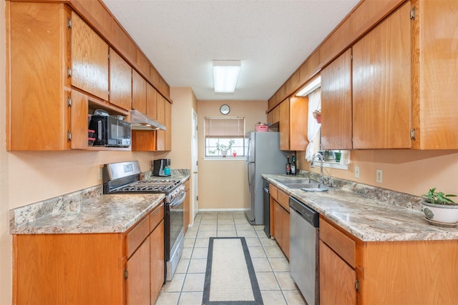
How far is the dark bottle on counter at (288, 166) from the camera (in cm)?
367.2
